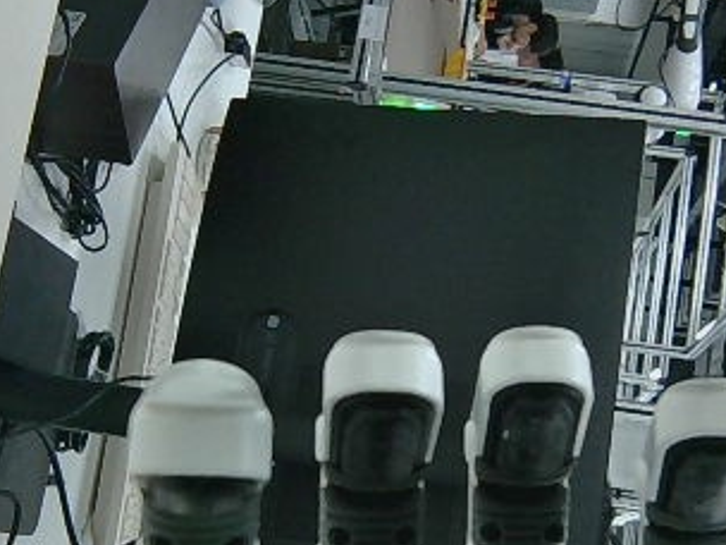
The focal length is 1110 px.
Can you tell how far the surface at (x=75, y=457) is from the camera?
Approx. 88.1 cm
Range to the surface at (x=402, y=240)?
Approx. 77.5 cm
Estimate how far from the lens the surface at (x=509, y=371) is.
Approx. 19.2 cm
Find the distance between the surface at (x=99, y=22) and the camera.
Approx. 71.9 cm
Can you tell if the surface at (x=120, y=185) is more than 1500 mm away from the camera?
Nope
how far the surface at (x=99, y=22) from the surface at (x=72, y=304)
Approx. 23.3 cm
